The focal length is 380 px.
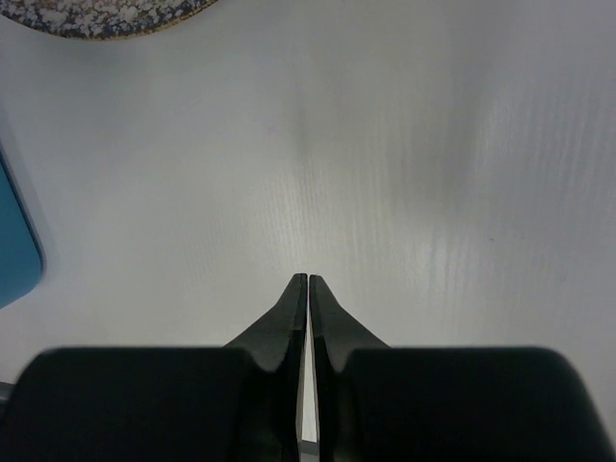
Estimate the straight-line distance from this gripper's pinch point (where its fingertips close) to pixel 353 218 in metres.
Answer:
0.070

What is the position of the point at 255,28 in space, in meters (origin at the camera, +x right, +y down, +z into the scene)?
(-0.028, -0.102, 0.185)

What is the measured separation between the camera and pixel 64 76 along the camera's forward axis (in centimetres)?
22.7

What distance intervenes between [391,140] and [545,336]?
0.134 m

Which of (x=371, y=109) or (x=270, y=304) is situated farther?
(x=270, y=304)

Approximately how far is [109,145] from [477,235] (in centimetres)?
22.5

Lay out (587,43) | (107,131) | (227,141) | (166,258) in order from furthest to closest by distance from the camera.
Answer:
(166,258) > (107,131) > (227,141) > (587,43)

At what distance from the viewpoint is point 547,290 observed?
0.631 feet

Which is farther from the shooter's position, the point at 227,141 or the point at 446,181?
the point at 227,141

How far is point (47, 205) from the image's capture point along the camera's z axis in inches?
10.69

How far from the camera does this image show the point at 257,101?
19.9cm

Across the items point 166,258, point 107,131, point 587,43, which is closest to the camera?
point 587,43

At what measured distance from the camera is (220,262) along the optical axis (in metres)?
0.246

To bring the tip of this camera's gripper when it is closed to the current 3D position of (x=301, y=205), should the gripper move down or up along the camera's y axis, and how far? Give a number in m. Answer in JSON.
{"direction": "up", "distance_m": 0.036}

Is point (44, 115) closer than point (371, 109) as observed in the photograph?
No

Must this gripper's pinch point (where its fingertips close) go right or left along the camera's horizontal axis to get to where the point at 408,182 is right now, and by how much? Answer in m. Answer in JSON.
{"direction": "right", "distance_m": 0.051}

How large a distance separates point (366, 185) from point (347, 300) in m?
0.073

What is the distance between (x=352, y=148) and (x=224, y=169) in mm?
77

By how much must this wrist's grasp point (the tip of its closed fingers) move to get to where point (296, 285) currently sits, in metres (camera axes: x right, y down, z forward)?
(-0.003, -0.002, -0.017)

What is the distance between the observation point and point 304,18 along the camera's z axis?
0.582ft

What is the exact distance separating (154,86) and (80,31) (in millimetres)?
41

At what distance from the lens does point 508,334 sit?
207 mm

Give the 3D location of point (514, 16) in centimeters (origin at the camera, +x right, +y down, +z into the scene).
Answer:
(8.4, -9.0, 15.4)

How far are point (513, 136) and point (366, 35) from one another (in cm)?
8.2

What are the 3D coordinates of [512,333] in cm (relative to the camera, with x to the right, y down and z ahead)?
(11.1, 5.4, 20.6)

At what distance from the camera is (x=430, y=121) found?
0.179 meters

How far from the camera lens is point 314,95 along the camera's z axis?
189 millimetres
